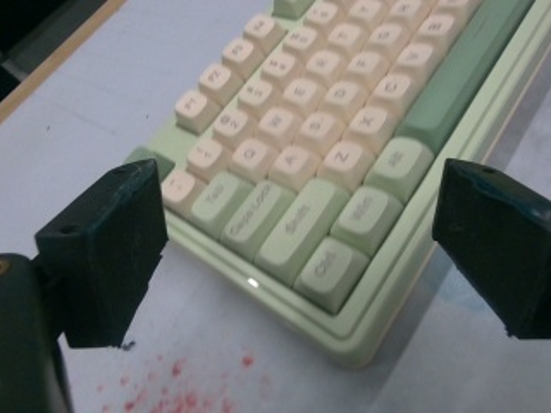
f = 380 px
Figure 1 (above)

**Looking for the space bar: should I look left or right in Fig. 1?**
right

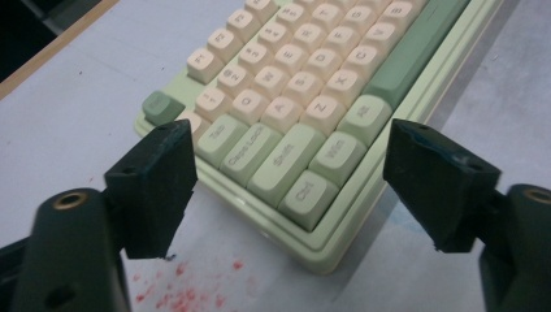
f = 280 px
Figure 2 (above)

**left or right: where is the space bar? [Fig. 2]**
right

